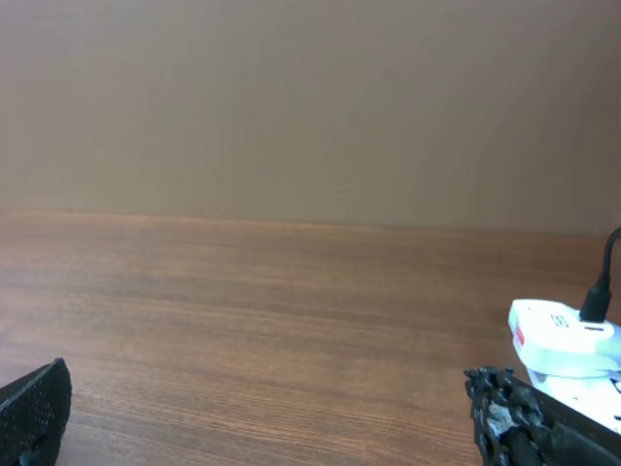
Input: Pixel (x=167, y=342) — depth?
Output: Close to 15.5 in.
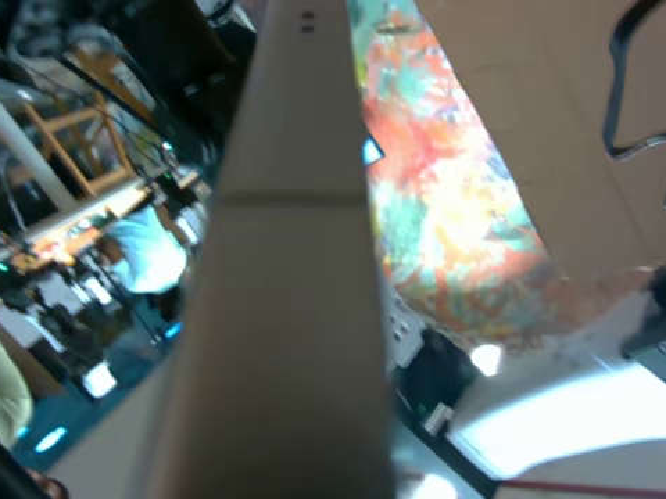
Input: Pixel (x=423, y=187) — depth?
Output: Close to 105.5 in.
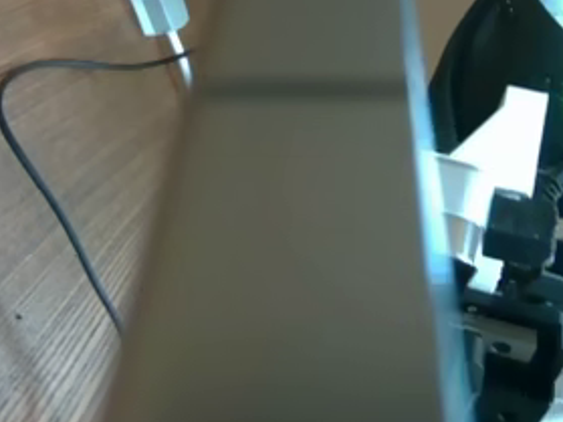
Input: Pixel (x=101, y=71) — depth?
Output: Close to 17.5 in.
